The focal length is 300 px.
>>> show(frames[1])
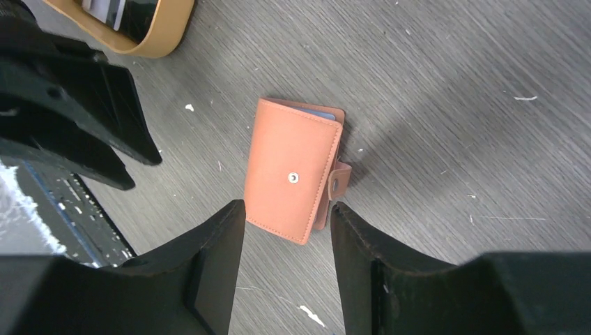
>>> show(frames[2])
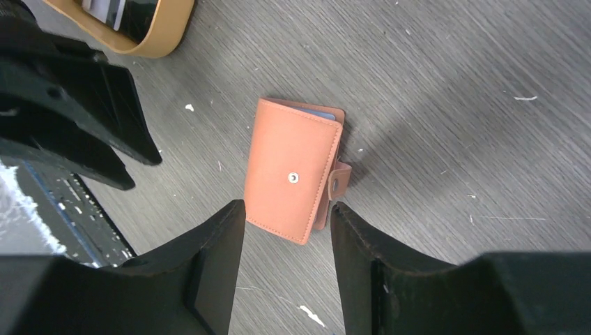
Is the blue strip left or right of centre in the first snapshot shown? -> left
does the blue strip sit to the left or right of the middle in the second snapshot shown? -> left
